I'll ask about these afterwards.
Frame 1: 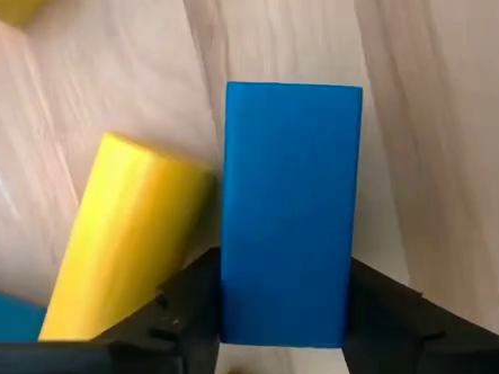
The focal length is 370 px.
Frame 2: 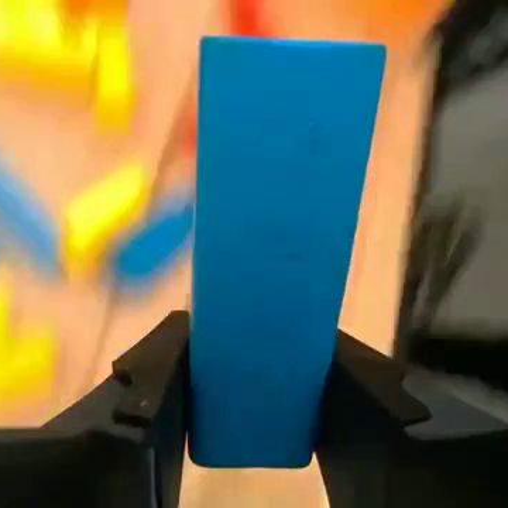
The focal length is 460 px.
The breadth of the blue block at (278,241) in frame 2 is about 1 in.
